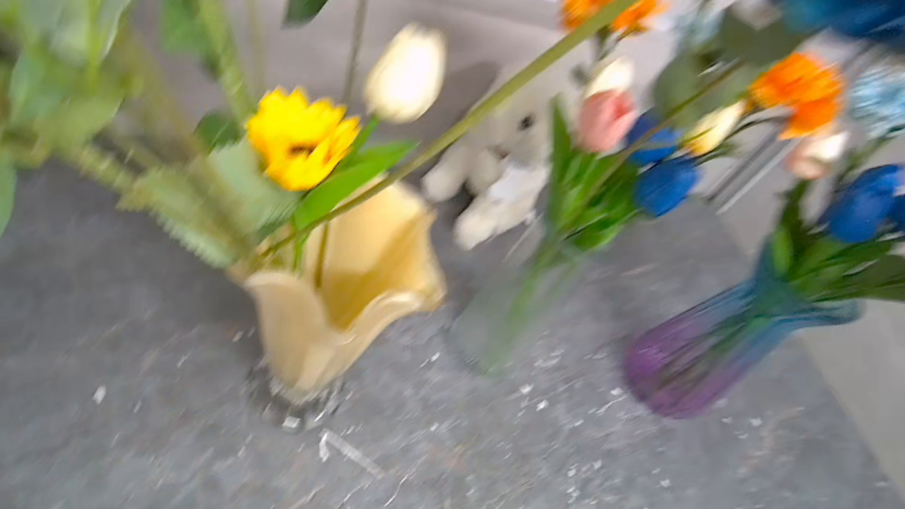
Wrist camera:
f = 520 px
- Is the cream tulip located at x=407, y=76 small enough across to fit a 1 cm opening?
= no
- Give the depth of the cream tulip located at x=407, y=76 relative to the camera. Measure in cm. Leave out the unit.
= 26.1
